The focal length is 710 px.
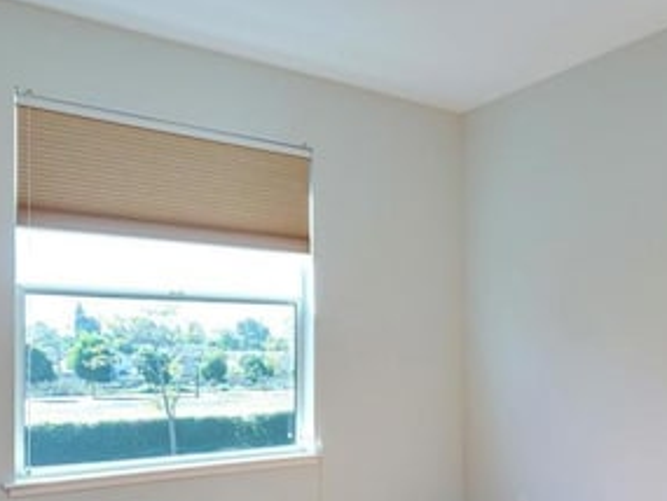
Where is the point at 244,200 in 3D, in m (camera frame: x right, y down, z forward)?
(-0.42, -0.24, 3.71)

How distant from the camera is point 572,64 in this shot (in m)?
3.64

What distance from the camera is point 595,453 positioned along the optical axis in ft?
10.8

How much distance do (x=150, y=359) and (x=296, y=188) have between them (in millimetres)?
1134

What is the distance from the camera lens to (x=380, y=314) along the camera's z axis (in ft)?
13.2

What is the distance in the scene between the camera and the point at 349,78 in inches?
157

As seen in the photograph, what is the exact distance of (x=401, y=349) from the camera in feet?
13.4

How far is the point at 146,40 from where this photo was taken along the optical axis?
3569mm

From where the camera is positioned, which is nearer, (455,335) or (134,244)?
(134,244)

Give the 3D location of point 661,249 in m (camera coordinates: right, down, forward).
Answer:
(1.50, -0.01, 3.09)

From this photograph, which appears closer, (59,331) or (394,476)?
(59,331)

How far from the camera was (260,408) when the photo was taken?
3.73 m

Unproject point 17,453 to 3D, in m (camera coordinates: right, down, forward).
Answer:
(-1.30, 0.86, 3.14)

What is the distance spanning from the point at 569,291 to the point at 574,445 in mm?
799

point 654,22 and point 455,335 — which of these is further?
point 455,335

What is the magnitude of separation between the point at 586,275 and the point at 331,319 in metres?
1.37

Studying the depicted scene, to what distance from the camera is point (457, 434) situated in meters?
4.22

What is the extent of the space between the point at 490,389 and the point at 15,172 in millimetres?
2627

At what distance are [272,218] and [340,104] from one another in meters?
0.77

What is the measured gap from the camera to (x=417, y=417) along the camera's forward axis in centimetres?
409

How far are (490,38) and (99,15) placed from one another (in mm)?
1739
